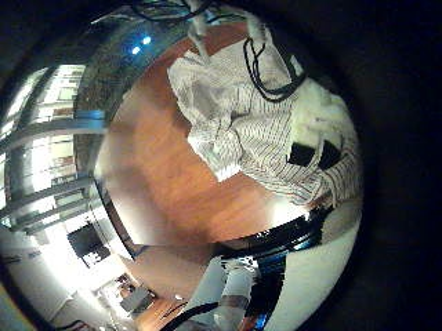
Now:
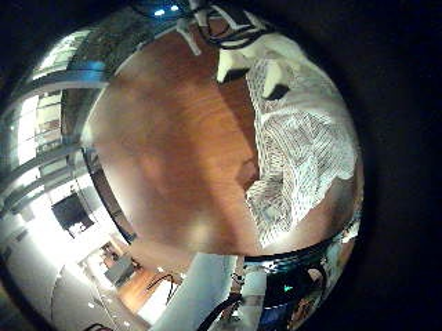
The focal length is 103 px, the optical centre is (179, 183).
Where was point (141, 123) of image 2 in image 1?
[123, 160]
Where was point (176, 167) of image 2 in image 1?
[140, 180]
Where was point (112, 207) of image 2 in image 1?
[126, 236]
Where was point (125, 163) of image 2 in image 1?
[119, 185]
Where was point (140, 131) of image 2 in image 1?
[123, 164]
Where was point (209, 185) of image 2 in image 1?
[155, 186]
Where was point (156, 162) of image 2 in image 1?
[132, 180]
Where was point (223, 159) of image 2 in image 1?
[155, 169]
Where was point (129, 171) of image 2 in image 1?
[122, 189]
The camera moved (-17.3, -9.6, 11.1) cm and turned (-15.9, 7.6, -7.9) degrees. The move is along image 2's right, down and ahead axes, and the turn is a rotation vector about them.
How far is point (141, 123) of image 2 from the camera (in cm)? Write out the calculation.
Same point in image 1: (123, 160)
Lens distortion: too large to triangulate
Depth ≈ 20.6 cm
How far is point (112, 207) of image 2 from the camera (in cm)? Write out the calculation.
Same point in image 1: (126, 236)
Lens distortion: too large to triangulate
Depth ≈ 244.8 cm
